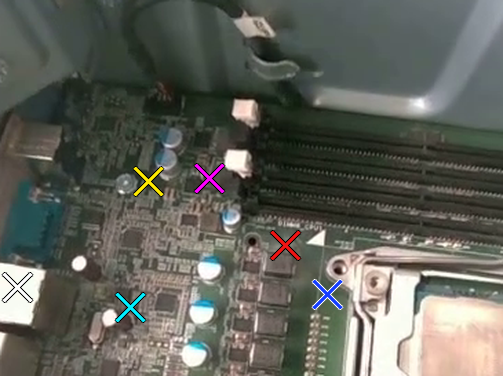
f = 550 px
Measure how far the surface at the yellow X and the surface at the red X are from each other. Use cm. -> 5.7cm
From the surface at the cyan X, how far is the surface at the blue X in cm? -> 6.8cm
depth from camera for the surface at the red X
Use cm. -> 19.7cm
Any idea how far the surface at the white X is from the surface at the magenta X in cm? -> 7.5cm
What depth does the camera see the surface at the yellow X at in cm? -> 20.8cm
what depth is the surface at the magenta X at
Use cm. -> 20.7cm
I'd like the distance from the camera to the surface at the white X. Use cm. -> 16.6cm
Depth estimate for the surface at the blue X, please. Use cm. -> 19.0cm
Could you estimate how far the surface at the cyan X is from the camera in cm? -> 19.2cm
